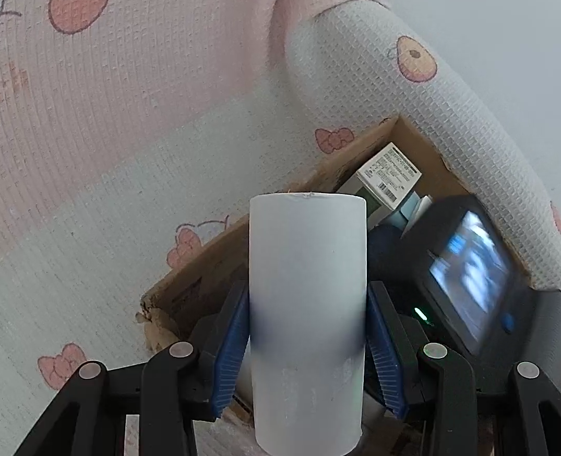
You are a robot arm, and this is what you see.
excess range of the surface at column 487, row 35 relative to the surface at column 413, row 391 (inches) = 9.1
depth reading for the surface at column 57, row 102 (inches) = 9.9
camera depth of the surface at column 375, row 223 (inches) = 10.5
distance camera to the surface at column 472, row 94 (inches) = 10.8
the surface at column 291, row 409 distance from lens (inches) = 3.9
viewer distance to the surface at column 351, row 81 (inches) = 12.9
